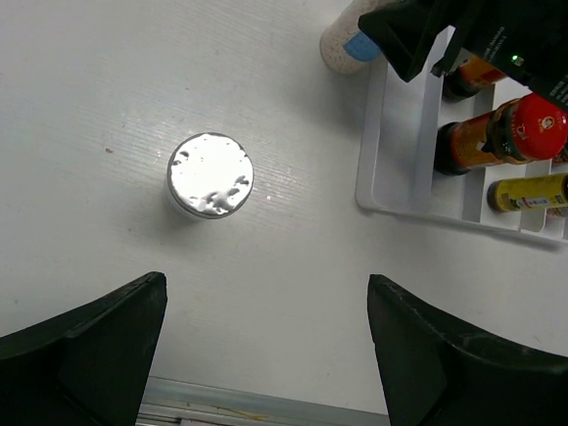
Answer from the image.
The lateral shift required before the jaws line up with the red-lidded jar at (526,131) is 24 centimetres to the right.
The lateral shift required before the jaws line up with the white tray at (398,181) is 15 centimetres to the right.
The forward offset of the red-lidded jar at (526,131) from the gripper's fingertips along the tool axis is 22 centimetres.
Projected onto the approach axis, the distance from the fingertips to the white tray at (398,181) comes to 27 centimetres.
